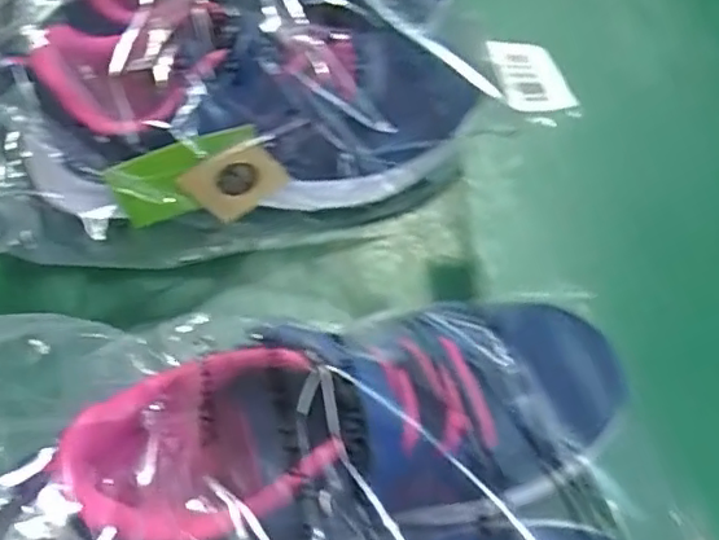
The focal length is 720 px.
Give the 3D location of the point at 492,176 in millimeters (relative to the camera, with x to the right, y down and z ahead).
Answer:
(74, -53, 421)

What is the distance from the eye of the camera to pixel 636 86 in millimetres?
472

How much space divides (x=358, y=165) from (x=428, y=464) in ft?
0.57

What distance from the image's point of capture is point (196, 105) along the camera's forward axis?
328 mm

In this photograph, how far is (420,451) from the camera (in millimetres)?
263

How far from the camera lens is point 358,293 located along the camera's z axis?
0.38 meters

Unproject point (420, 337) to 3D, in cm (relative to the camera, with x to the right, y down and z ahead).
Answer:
(2.4, 2.8, 30.2)

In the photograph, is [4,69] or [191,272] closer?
[4,69]

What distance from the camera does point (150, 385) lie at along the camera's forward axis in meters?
0.27

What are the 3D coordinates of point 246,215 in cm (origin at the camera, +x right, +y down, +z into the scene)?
(-6.2, -3.0, 39.1)

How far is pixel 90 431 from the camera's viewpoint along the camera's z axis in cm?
23.8

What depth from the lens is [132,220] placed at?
37.4cm

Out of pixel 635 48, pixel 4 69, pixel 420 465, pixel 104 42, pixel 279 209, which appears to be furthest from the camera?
pixel 635 48

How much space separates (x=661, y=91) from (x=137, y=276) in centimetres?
33.6

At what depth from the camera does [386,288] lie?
1.258 feet

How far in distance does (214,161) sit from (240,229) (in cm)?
5.4

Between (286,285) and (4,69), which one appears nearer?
(4,69)

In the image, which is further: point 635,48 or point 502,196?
point 635,48

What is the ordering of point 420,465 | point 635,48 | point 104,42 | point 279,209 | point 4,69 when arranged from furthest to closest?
1. point 635,48
2. point 279,209
3. point 104,42
4. point 4,69
5. point 420,465

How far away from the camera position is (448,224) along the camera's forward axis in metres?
0.40

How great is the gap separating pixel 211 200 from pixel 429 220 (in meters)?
0.12

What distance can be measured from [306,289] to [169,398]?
126mm

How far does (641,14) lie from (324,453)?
1.284 feet
